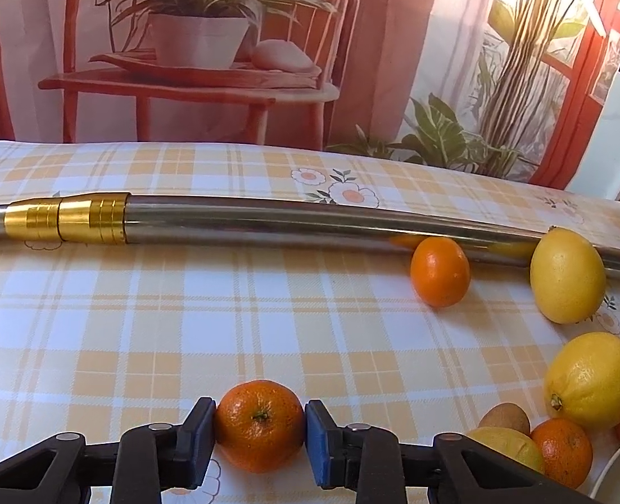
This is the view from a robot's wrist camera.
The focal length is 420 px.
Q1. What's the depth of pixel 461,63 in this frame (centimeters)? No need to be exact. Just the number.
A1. 59

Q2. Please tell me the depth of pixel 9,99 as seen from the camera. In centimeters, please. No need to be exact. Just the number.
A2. 52

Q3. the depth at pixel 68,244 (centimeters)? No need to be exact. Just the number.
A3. 22

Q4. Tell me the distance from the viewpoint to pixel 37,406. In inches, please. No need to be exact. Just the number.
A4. 6

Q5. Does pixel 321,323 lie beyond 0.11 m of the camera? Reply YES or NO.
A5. YES

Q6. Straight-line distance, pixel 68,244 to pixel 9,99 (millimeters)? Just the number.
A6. 515

